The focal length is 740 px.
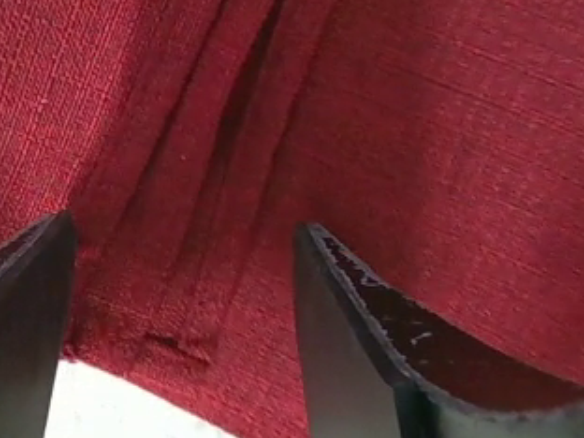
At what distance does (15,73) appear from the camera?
13.8cm

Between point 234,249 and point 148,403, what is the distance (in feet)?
0.17

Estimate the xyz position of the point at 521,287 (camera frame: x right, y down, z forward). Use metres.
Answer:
(0.046, 0.013, 0.156)

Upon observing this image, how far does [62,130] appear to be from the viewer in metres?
0.14

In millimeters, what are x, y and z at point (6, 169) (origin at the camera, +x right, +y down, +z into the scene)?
(-59, -10, 146)

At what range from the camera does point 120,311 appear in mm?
161

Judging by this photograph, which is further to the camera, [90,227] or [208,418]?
[208,418]

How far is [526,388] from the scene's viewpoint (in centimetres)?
7.4

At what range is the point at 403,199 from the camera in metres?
0.15

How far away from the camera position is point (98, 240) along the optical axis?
153mm

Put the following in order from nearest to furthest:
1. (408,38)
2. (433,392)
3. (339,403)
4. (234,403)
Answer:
(433,392)
(339,403)
(408,38)
(234,403)

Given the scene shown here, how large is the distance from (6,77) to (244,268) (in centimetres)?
6.3

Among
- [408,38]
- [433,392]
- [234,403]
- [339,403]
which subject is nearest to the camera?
[433,392]

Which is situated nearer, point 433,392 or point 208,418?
point 433,392

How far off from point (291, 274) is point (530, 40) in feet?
0.22

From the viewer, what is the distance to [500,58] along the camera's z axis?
0.449 feet

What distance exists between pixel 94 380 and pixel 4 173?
6.2cm

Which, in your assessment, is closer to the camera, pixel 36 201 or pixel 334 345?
pixel 334 345

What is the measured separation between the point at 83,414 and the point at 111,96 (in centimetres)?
9.0

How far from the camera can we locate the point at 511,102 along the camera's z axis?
0.14 meters

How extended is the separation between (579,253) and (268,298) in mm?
63

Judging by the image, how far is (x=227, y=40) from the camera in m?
0.14

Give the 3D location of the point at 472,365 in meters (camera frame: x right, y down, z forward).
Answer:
(0.019, 0.015, 0.082)
